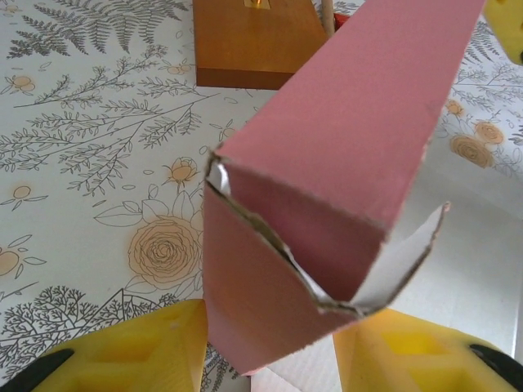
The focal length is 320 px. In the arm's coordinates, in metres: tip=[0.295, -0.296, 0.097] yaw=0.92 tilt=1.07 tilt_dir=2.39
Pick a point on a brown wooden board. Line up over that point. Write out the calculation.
Brown wooden board: pixel (249, 48)
Spot straight below the gripper: (270, 312)
Gap right in the picture ≈ -0.005 m
Gap up in the picture ≈ 0.224 m
Picture right, in the arm's axes = (cos(yaw), sin(yaw)) = (cos(0.92), sin(0.92)) = (0.606, 0.796)
Picture up, in the arm's axes = (-sin(yaw), cos(yaw)) = (-0.796, 0.606)
Move = gap right × picture right + gap up × picture up = -0.005 × (0.606, 0.796) + 0.224 × (-0.796, 0.606) = (-0.181, 0.132) m
Goal = tip + move = (0.295, -0.296) + (-0.181, 0.132) = (0.114, -0.164) m
Length of the move = √((-0.181)² + 0.132²) = 0.224 m
Lined up before moving (within 0.02 m)? 0.224 ≥ 0.02, so no
